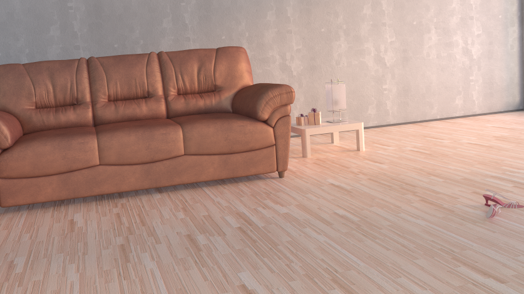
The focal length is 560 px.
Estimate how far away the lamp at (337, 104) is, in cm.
482.0
